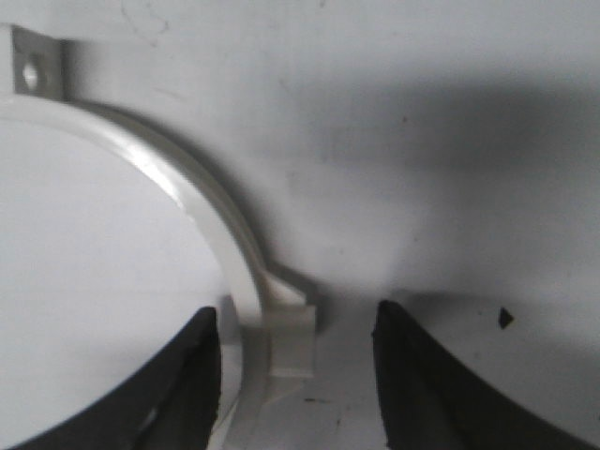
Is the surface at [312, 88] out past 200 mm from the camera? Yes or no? No
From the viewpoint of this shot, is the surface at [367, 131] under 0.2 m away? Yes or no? Yes
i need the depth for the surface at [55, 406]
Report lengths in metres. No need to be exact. 0.14 m
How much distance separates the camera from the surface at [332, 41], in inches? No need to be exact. 5 in
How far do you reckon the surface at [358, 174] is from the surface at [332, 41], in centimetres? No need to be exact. 4 cm
